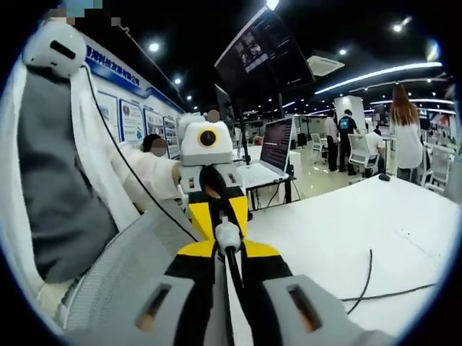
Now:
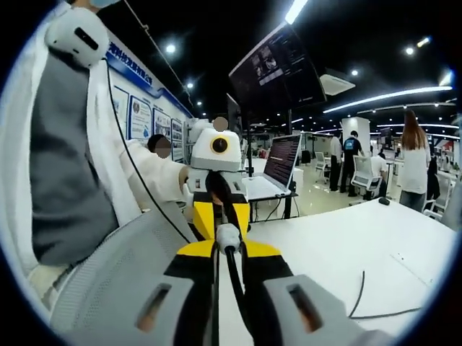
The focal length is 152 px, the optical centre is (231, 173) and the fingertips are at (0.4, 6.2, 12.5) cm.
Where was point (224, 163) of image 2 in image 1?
[215, 155]
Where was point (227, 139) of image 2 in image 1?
[215, 131]
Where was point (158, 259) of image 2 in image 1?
[160, 257]
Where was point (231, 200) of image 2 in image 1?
[226, 195]
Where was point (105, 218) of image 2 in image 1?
[102, 226]
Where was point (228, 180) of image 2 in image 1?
[222, 173]
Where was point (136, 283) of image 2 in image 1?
[142, 285]
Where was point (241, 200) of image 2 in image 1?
[237, 194]
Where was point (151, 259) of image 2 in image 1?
[153, 259]
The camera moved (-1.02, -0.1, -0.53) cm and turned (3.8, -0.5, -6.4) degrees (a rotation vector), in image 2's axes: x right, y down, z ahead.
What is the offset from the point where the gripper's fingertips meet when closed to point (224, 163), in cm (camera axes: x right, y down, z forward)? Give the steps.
In image 1: (215, 155)
Lens distortion: small
Without the rotation = (215, 155) rotated by (-3.8, 0.5, 6.4) degrees = (218, 164)
Shift in x = 218 - 224 = -6 px, too small to triangulate
Depth ≈ 23.5 cm
Right of the camera = (x - centre x) * depth / focal length = (224 - 231) * 23.5 / 152 = -1.1 cm
Down from the camera = (y - centre y) * depth / focal length = (163 - 173) * 23.5 / 152 = -1.5 cm
From the fingertips = (right, down, depth) - fingertips = (-1.1, -1.5, 23.5) - (0.4, 6.2, 12.5) = (-1.5, -7.7, 11.0) cm
Between the fingers? no
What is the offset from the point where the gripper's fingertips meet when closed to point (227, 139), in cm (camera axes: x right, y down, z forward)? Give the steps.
In image 1: (215, 131)
Lens distortion: small
Without the rotation = (215, 131) rotated by (-3.8, 0.5, 6.4) degrees = (221, 140)
Shift in x = 221 - 227 = -6 px, too small to triangulate
Depth ≈ 22.5 cm
Right of the camera ≈ -0.5 cm
Down from the camera ≈ -5.2 cm
From the fingertips = (right, down, depth) - fingertips = (-0.5, -5.2, 22.5) - (0.4, 6.2, 12.5) = (-0.9, -11.4, 10.0) cm
Between the fingers? no
